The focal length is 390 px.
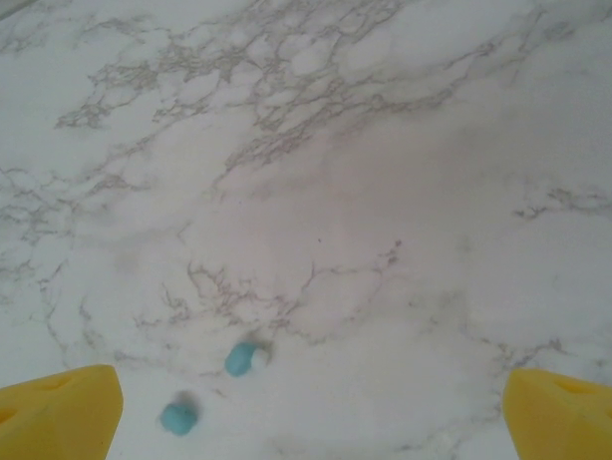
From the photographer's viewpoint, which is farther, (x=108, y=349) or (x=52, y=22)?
(x=52, y=22)

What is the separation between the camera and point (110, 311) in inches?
11.54

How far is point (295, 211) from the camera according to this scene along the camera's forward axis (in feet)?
0.84

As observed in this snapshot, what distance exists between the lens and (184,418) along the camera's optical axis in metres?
0.24

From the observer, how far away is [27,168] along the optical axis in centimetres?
36.8

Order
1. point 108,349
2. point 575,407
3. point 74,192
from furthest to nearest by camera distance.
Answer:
point 74,192 > point 108,349 > point 575,407

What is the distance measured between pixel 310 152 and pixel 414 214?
81 millimetres

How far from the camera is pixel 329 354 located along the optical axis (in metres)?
0.23

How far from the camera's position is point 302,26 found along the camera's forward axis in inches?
11.44

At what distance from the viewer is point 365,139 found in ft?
0.82

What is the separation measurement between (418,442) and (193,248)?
185 millimetres

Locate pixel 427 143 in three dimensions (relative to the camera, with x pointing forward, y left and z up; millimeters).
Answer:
(236, -73, 52)

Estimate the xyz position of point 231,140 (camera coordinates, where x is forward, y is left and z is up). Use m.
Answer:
(0.290, 0.054, 0.066)

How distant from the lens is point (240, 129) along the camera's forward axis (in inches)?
11.37

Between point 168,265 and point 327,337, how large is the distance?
0.13 meters

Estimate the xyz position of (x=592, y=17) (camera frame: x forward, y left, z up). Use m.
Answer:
(0.219, -0.161, 0.119)

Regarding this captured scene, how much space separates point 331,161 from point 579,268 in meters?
0.15

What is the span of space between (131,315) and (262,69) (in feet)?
0.68

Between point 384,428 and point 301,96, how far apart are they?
21.6cm

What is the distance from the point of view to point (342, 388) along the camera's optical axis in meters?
0.22

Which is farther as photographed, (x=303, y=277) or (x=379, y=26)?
(x=379, y=26)

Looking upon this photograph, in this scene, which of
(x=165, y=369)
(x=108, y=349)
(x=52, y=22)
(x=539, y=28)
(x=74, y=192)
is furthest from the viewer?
(x=52, y=22)

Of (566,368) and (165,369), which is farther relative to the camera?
(165,369)
